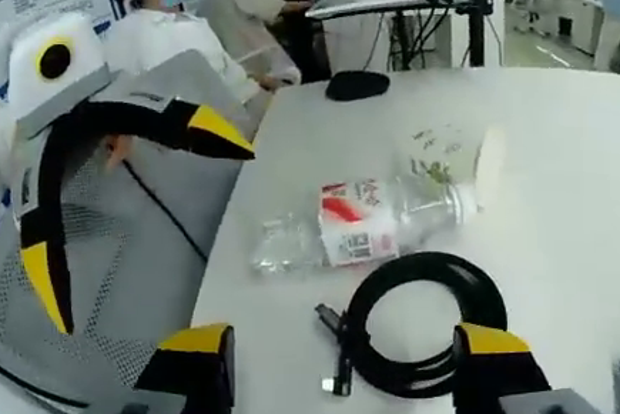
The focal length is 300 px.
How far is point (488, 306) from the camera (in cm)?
17.0
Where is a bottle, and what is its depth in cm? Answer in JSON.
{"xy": [367, 220], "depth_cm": 19.4}
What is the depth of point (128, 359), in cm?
16.7
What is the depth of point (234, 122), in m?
0.399
